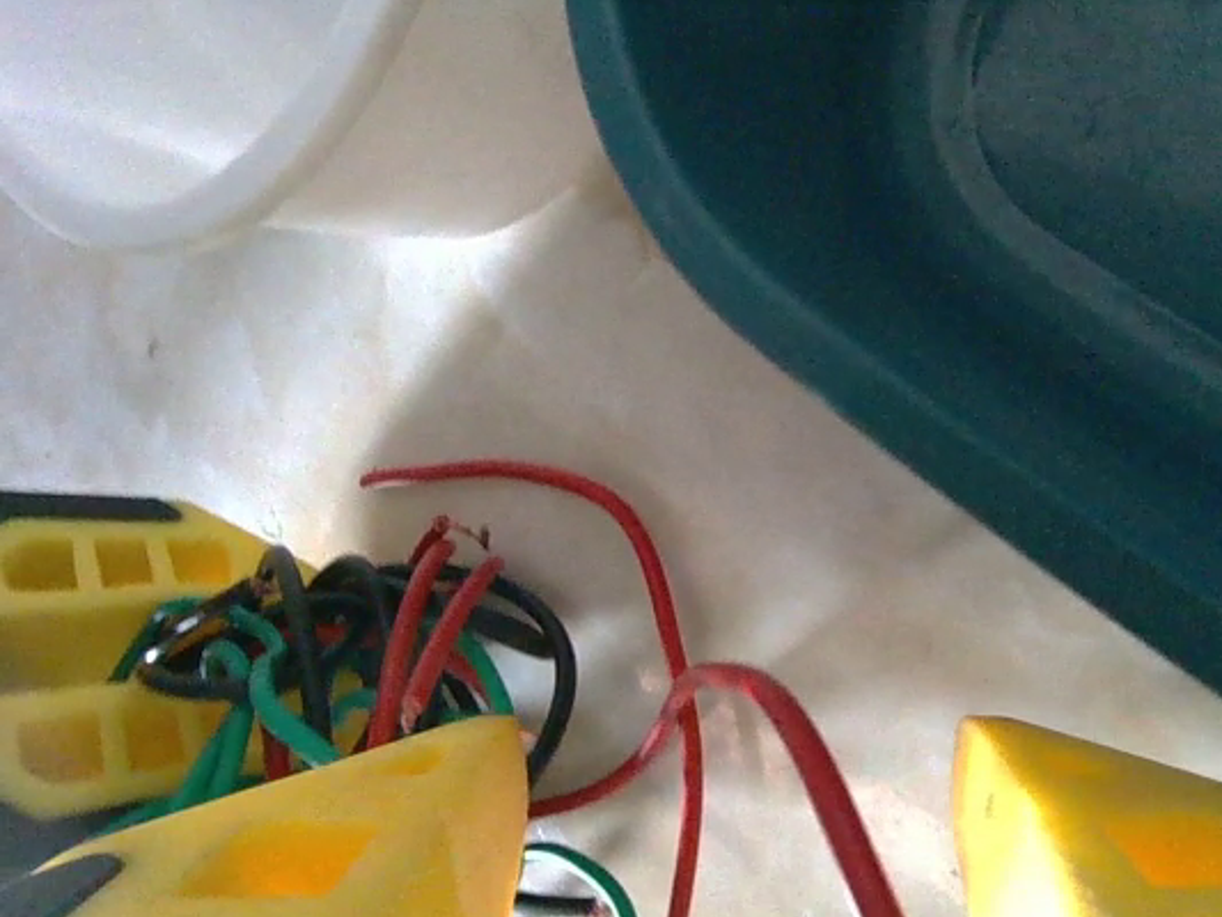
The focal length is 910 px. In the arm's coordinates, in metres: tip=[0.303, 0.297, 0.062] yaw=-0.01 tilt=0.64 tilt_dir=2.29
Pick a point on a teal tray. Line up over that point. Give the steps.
Teal tray: pixel (1062, 161)
Spot straight below the gripper: (884, 656)
Gap right in the image: about 0.027 m
Gap up in the image: about 0.070 m
Image right, in the arm's axes = (cos(yaw), sin(yaw)) = (cos(-0.01), sin(-0.01)) = (1.000, -0.010)
Image up, in the arm's axes = (-sin(yaw), cos(yaw)) = (0.010, 1.000)
Move = gap right * image right + gap up * image up = 0.027 * (1.000, -0.010) + 0.070 * (0.010, 1.000) = (0.028, 0.070) m
Goal = tip + move = (0.303, 0.297) + (0.028, 0.070) = (0.331, 0.367) m
Distance to move = sqrt(0.028^2 + 0.070^2) = 0.075 m
Already lined up (within 0.02 m)? 0.075 >= 0.02, so no
